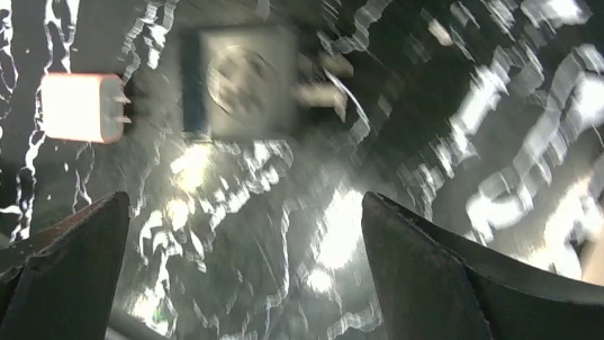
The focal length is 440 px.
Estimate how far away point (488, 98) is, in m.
0.230
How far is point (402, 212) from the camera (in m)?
0.120
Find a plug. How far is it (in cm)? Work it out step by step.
Location: (81, 107)
Opposite edges: (42, 107), (123, 109)
Size in the image = sqrt((123 - 42)^2 + (109 - 107)^2) = 81 px
Real size: about 5.0 cm
Depth = focal length * real size / size in the image = 440 * 5.0 / 81 = 27.2 cm
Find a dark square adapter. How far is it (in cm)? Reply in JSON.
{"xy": [244, 79], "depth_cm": 26.6}
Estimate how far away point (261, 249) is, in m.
0.283
